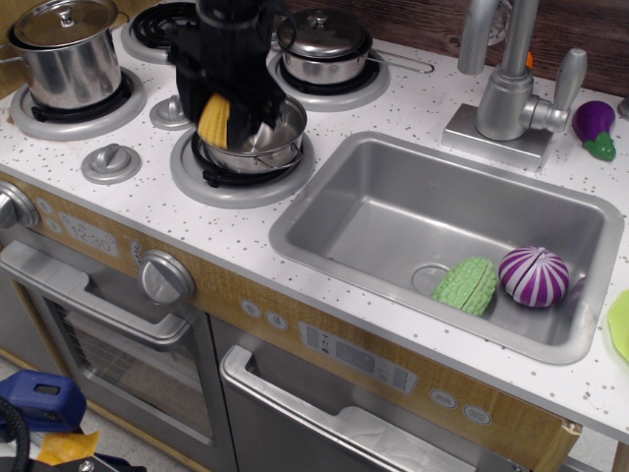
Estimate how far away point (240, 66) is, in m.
0.41
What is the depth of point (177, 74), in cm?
43.3
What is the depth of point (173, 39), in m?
0.43
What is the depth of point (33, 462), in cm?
26.0
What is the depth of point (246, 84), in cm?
40.7
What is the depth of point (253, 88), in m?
0.41
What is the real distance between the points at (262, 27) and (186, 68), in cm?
6.5
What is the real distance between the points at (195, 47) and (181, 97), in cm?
4.6
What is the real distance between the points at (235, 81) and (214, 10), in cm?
5.0
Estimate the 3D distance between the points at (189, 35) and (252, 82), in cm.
6.0
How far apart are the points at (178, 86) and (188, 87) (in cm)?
1.1
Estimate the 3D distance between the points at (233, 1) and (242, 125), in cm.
9.1
